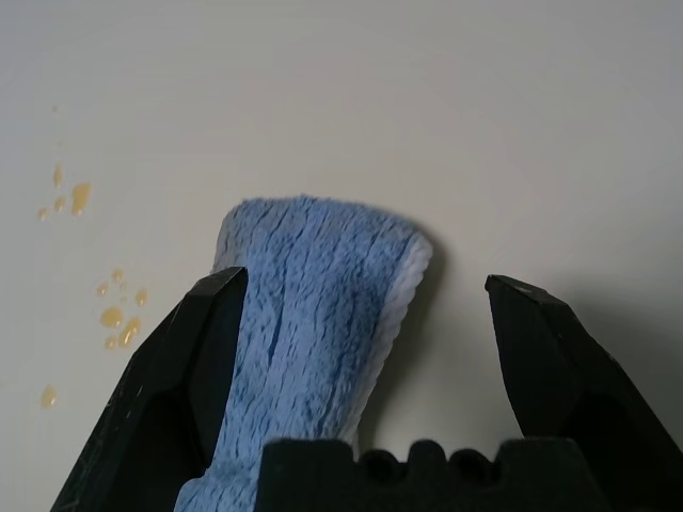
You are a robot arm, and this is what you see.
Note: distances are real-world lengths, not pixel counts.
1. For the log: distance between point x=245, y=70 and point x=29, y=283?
22.4 cm.
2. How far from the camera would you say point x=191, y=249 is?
24.3 cm.
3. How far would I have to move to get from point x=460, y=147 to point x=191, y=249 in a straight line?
15.6 cm.
